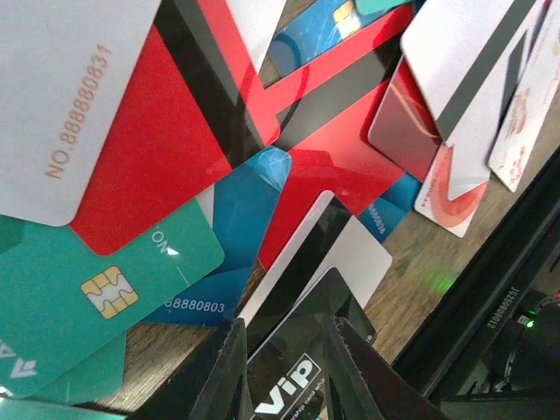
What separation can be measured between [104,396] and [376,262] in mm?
100

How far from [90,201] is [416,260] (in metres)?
0.134

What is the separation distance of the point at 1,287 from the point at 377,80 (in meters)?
0.112

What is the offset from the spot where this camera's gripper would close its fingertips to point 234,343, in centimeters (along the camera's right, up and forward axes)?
(-1.2, 0.5, -1.7)

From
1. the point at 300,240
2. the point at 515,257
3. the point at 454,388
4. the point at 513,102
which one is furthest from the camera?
the point at 515,257

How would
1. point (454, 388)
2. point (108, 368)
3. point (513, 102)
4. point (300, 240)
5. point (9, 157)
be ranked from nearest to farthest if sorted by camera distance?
point (9, 157) → point (108, 368) → point (300, 240) → point (513, 102) → point (454, 388)

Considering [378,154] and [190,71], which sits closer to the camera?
[190,71]

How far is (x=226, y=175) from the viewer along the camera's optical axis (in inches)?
3.49

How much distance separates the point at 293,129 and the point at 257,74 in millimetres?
19

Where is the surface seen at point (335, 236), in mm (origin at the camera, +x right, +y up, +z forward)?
(18, -8, 118)

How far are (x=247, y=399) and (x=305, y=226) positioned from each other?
0.061m

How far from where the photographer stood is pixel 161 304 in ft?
0.282

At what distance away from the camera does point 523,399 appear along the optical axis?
0.140 metres

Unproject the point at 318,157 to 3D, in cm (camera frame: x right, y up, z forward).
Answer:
(1.1, 1.7, 10.5)

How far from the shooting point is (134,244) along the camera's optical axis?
0.078m

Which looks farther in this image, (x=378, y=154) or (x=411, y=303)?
(x=411, y=303)

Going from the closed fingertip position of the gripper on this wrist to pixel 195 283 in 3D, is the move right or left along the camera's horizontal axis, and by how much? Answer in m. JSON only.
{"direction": "left", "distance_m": 0.024}

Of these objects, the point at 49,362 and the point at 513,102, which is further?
the point at 513,102

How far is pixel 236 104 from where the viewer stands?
3.28 inches

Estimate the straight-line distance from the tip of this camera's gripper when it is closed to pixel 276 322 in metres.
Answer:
0.018

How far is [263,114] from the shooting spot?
88mm

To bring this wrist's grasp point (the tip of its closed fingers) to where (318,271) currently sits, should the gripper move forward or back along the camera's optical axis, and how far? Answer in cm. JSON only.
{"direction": "forward", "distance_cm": 2.3}

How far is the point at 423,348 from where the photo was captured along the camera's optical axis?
0.691 feet

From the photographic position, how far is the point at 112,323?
0.080 m

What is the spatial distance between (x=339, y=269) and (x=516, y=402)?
0.321 feet

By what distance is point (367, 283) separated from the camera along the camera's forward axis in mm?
136

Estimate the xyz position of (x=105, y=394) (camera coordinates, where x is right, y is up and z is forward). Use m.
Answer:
(-0.045, -0.046, 0.085)
